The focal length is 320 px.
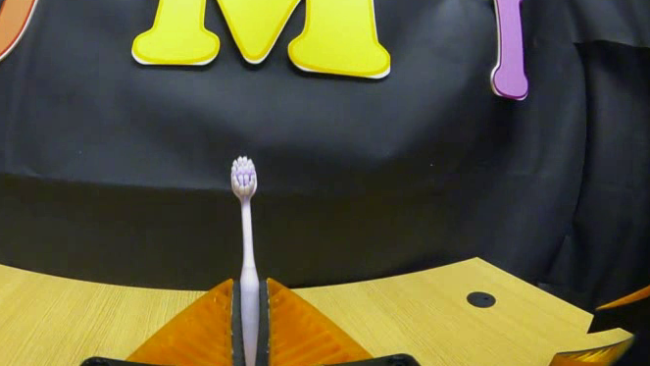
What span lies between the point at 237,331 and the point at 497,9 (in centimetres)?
69.3

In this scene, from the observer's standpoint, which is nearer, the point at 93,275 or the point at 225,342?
the point at 225,342

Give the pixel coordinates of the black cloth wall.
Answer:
(99, 121)

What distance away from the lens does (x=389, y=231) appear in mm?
518

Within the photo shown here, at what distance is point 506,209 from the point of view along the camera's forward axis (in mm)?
659

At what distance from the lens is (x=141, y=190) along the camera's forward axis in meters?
0.350

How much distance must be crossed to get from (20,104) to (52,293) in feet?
1.029

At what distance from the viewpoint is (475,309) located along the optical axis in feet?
1.364

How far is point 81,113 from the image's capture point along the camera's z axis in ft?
0.971

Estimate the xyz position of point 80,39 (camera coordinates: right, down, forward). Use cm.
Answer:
(-31.1, -21.2, 27.0)

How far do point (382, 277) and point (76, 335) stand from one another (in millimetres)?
497

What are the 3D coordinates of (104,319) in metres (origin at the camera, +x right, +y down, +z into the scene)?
(-0.257, 0.206, 0.280)

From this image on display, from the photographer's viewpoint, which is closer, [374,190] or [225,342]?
[225,342]

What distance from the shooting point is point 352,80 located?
0.417 m

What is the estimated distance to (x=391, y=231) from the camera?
1.703 ft

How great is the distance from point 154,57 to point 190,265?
1.091ft

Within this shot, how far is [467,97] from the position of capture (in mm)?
509

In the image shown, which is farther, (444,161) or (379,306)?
(444,161)

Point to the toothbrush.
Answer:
(246, 229)

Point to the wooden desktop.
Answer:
(21, 327)
